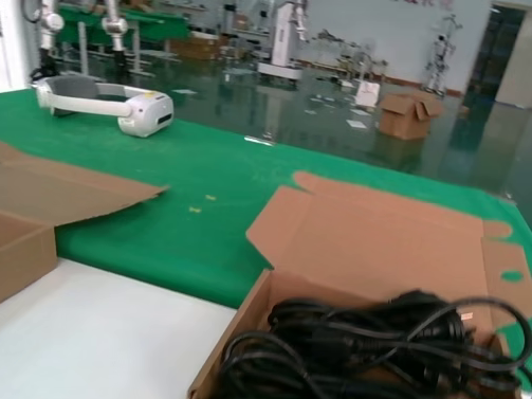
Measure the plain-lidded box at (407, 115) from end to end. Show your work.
Real size ≈ 57.8 cm
Edge pixels: (382, 115), (440, 115)
Size in pixels = 440 - 382 = 58 px
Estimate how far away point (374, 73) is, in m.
6.190
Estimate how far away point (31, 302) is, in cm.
39.8
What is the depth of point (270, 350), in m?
0.319
